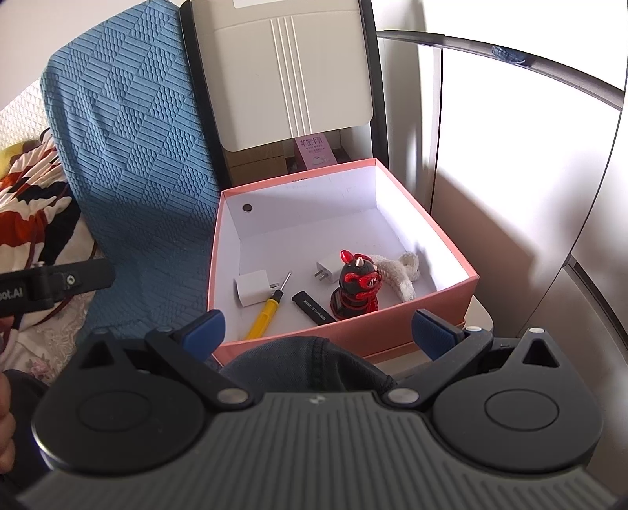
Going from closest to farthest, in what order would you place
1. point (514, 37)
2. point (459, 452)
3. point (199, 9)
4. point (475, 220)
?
point (459, 452), point (514, 37), point (199, 9), point (475, 220)

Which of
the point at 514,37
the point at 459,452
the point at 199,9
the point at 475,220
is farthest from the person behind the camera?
the point at 475,220

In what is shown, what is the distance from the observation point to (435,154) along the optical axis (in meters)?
0.543

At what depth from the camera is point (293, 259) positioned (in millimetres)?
537

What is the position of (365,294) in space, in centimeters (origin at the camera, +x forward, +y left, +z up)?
(37.2, -6.1, -6.6)

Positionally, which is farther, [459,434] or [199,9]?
[199,9]

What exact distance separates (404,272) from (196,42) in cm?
49.5

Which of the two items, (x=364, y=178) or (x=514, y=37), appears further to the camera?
(x=364, y=178)

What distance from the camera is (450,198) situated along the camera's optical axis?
54.0cm

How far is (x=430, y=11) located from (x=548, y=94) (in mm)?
314

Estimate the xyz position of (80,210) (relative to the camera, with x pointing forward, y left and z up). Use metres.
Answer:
(0.501, 0.548, 0.077)

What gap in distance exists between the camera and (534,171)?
0.307 meters

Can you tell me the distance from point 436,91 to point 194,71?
0.432 metres

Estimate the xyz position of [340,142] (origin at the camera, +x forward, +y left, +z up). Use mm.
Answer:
(1565, -120, 572)

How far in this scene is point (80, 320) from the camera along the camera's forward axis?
47.7cm

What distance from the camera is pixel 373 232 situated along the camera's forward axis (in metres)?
0.541

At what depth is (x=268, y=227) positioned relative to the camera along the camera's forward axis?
0.562m

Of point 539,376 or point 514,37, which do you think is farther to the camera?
point 514,37

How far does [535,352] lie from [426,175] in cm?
58.2

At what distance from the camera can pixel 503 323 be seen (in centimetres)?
44.5

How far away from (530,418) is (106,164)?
639mm

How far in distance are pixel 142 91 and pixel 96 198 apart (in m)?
0.247

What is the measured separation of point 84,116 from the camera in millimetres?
373
